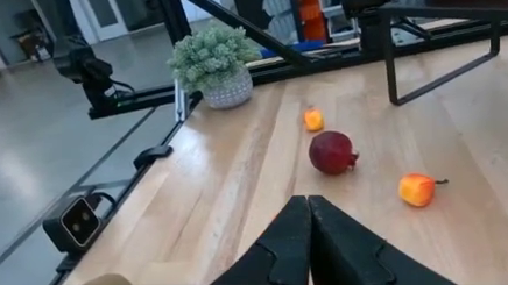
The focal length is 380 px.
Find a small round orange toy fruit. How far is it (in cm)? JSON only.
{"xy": [418, 184], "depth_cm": 33.4}
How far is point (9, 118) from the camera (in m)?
4.539
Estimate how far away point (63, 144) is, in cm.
330.0
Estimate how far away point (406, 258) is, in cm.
6.8
